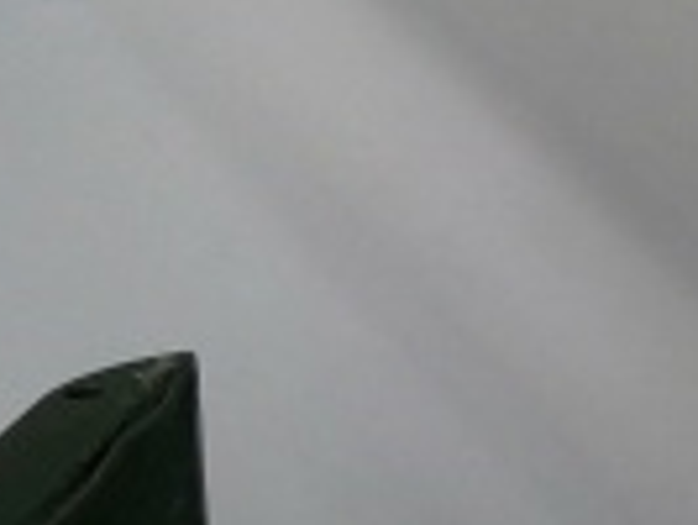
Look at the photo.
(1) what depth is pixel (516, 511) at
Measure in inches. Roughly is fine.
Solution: Depth: 6 inches.
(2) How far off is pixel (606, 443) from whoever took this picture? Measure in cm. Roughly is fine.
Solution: It's about 17 centimetres away.
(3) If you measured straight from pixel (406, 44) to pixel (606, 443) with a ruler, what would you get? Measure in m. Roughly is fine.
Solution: Best guess: 0.09 metres.
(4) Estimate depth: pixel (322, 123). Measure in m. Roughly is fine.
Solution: Somewhere near 0.22 metres.
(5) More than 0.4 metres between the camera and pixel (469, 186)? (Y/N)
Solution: N
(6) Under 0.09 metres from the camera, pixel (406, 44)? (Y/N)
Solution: N
